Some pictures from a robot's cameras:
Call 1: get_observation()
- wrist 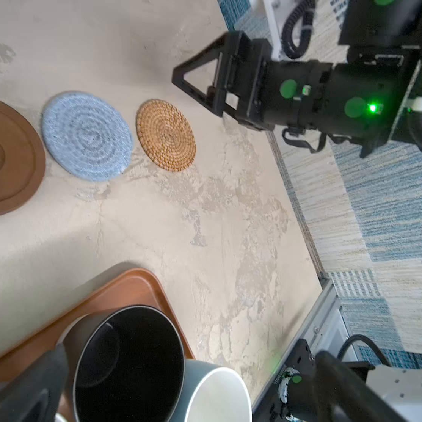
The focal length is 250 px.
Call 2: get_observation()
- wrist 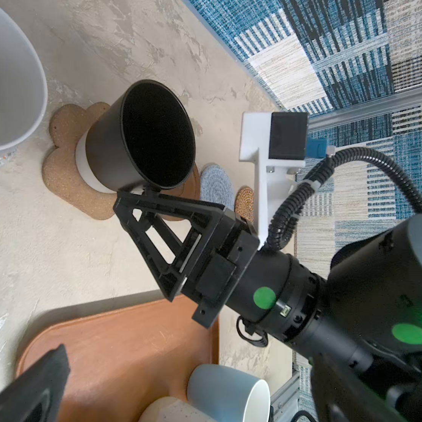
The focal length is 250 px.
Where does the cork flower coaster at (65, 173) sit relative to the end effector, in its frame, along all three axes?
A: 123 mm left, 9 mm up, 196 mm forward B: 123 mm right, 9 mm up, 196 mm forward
A
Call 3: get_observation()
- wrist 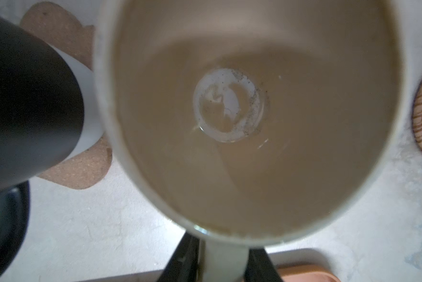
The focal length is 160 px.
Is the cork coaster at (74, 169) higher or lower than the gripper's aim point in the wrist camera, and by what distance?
9 mm up
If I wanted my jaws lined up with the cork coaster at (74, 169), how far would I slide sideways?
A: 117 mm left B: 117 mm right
A
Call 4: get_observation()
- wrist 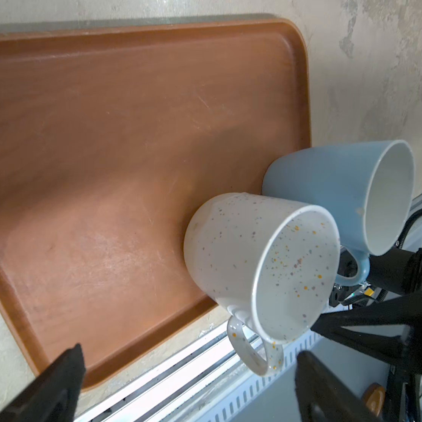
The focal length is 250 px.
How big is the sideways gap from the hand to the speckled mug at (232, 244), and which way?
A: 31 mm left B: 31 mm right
B
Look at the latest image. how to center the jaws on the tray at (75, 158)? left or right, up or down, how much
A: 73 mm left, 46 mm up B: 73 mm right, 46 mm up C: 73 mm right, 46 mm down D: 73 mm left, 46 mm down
A
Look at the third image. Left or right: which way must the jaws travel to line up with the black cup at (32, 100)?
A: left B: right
A
